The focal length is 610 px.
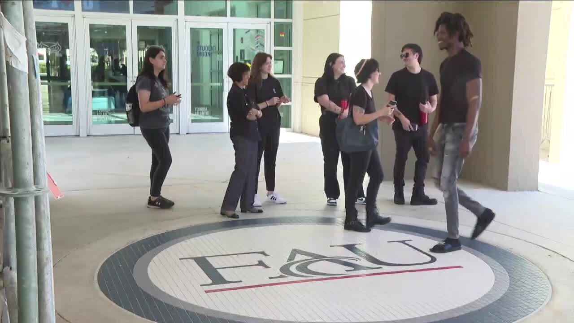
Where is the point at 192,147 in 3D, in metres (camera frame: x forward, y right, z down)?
(11.43, -1.78, -0.26)

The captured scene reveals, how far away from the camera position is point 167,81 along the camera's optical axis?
6191mm

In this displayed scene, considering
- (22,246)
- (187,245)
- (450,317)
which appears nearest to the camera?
(22,246)

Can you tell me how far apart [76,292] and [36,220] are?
1.74 meters

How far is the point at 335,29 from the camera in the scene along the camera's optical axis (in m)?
13.0

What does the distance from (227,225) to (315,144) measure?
22.5 ft

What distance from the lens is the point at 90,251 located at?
479 centimetres

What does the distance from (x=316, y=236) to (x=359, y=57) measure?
788 cm

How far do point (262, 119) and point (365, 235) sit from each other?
5.63 feet

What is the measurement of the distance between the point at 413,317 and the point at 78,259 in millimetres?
2527

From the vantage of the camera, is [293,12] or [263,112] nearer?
[263,112]

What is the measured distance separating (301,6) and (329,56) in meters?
8.58

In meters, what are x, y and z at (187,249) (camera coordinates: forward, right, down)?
(4.85, -0.80, 0.70)

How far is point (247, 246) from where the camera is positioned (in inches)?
193

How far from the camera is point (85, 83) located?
13.0 meters

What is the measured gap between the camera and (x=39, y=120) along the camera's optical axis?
2248mm

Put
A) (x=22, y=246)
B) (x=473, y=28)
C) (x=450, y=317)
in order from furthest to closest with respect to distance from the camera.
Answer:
(x=473, y=28)
(x=450, y=317)
(x=22, y=246)

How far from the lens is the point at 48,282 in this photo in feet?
7.57

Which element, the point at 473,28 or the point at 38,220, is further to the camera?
the point at 473,28

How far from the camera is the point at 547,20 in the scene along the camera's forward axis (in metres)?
7.29

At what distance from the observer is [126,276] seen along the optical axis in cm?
420

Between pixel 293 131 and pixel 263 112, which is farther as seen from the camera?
pixel 293 131

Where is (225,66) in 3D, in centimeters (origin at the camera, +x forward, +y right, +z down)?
(1421, -143, -223)
